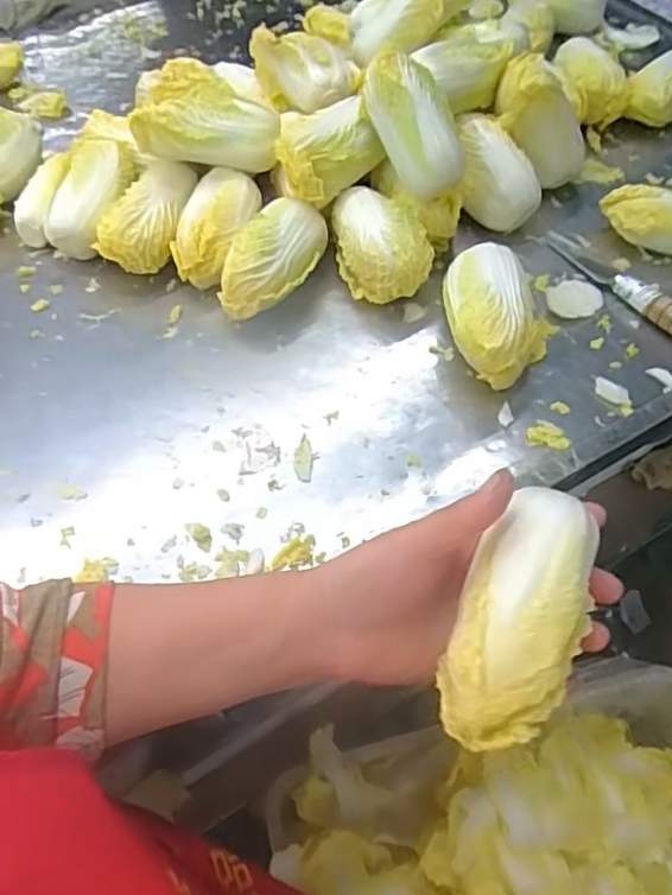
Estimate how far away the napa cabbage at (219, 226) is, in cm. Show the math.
Opposite edges: (241, 172), (182, 281)
Actual span ≈ 12.8 cm
Span in the image = sqrt((241 - 182)^2 + (281 - 172)^2) = 124 px
Focal length ≈ 670 px
Distance = focal length * actual span / span in the image = 670 * 12.8 / 124 = 69.2 cm
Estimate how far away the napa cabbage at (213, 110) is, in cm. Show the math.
Opposite edges: (136, 102), (280, 127)
Actual span ≈ 15.3 cm
Span in the image = sqrt((280 - 136)^2 + (127 - 102)^2) = 146 px
Distance = focal length * actual span / span in the image = 670 * 15.3 / 146 = 70.2 cm
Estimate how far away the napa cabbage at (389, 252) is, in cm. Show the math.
Opposite edges: (374, 190), (374, 304)
Actual span ≈ 11.4 cm
Span in the image = 304 - 190 = 114 px
Distance = focal length * actual span / span in the image = 670 * 11.4 / 114 = 67.0 cm
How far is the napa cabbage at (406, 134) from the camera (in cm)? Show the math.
Opposite edges: (381, 55), (445, 192)
Actual span ≈ 14.5 cm
Span in the image = sqrt((445 - 381)^2 + (192 - 55)^2) = 151 px
Distance = focal length * actual span / span in the image = 670 * 14.5 / 151 = 64.3 cm
